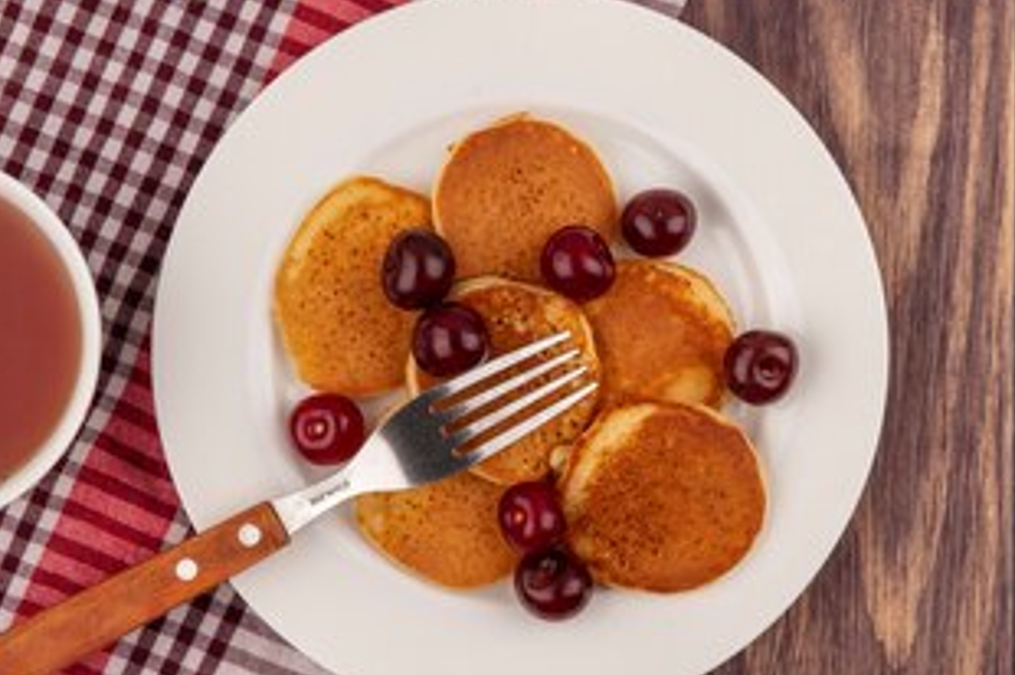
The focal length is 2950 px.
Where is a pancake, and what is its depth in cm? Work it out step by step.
Location: (345, 289)
Edges: (335, 391), (358, 178)
Size in the image = √((358 - 335)² + (391 - 178)²) = 214 px
True size ≈ 6.2 cm
Depth = focal length · true size / size in the image = 2950 · 6.2 / 214 = 85.5 cm
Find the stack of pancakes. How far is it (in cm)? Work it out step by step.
Location: (633, 332)
Edges: (345, 181), (731, 561)
Size in the image = √((731 - 345)² + (561 - 181)²) = 542 px
True size ≈ 15.8 cm
Depth = focal length · true size / size in the image = 2950 · 15.8 / 542 = 86.0 cm
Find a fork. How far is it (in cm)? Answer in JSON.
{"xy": [270, 522], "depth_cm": 84.0}
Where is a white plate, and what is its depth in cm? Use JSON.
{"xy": [643, 145], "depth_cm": 86.8}
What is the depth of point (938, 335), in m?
0.90
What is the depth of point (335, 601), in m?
0.86
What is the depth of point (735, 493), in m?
0.85
